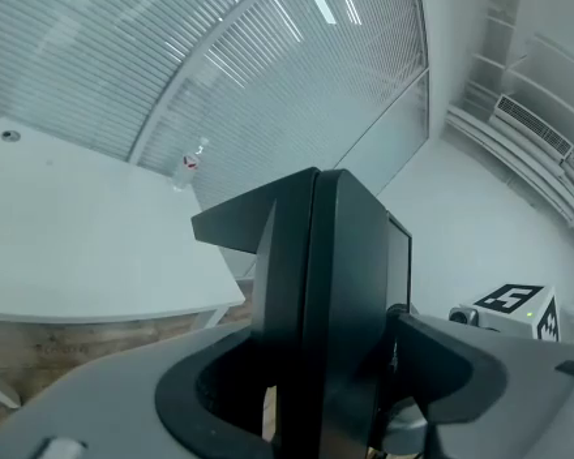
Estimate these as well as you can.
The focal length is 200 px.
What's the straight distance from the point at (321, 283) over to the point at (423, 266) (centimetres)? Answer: 227.8
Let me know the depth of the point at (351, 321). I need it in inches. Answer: 3.3
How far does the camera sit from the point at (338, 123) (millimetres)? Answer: 1093
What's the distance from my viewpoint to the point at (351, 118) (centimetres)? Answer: 110.9
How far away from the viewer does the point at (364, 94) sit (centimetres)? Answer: 101.3
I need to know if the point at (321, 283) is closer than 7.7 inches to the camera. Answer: Yes.
